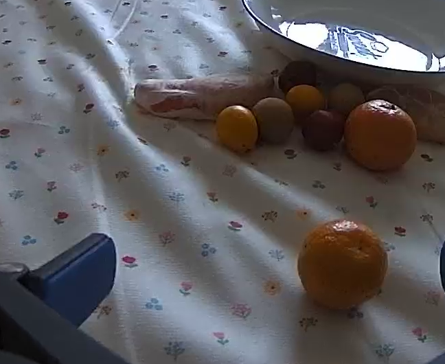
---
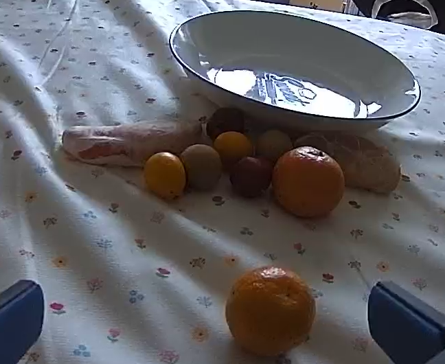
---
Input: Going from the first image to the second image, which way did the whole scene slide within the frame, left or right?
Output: left
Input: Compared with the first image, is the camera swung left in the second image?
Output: no
